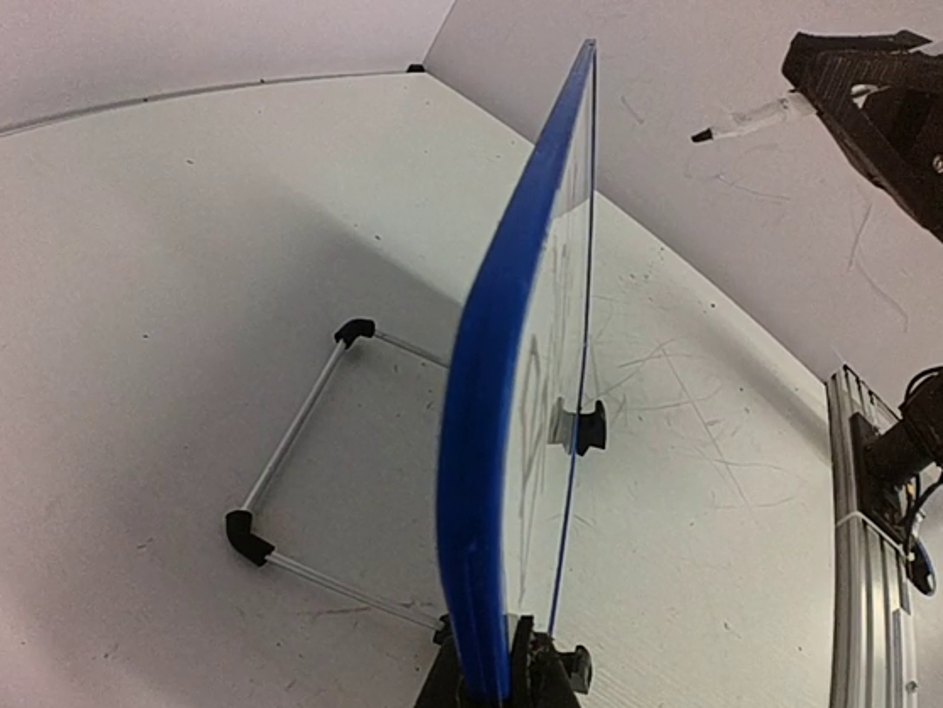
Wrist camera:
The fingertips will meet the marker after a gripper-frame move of 87 millimeters to the right, 89 millimeters up and 122 millimeters forward.
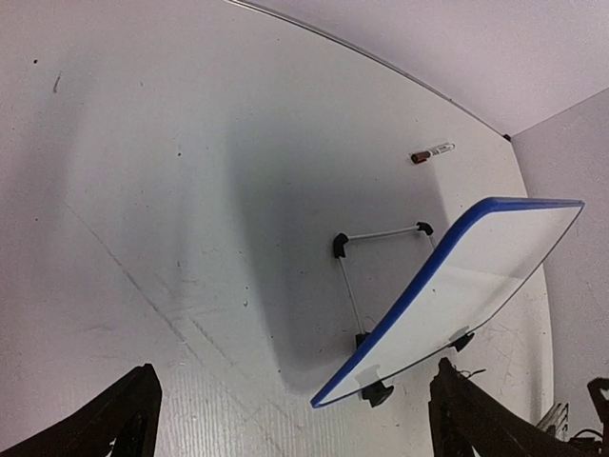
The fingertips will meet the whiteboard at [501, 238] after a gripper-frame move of 115 millimeters to the right, 11 millimeters up and 77 millimeters forward.
